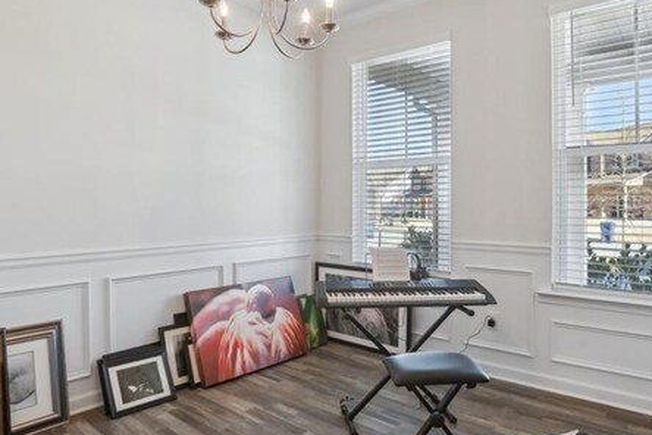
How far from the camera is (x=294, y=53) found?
4068 millimetres

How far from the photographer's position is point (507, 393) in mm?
2882

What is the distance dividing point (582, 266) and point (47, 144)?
3.40 metres

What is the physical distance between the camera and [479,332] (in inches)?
126

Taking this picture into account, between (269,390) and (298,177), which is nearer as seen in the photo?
(269,390)

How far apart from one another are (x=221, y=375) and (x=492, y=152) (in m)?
2.52

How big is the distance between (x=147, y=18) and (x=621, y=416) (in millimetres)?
3919

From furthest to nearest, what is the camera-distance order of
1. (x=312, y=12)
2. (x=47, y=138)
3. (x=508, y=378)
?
(x=312, y=12) → (x=508, y=378) → (x=47, y=138)

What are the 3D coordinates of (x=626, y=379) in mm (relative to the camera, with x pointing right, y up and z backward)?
(1856, -1003, -2620)

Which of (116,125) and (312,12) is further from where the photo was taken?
(312,12)

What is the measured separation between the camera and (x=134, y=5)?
2936mm

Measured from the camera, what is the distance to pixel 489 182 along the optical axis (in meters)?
3.15

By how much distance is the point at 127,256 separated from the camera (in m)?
2.91

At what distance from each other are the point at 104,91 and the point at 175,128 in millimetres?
495

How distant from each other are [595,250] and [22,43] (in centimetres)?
366

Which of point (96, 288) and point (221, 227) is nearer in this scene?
point (96, 288)

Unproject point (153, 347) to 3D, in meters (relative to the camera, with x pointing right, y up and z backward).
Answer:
(-1.15, -0.87, -2.94)

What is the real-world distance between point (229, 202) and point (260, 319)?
963 mm

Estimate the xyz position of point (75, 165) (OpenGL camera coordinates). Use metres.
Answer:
(-1.50, 0.31, -2.68)

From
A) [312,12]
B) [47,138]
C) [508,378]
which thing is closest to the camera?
[47,138]

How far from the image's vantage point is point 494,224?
313 centimetres

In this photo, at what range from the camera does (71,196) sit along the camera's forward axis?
8.76 ft

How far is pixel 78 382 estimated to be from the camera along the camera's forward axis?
271 cm
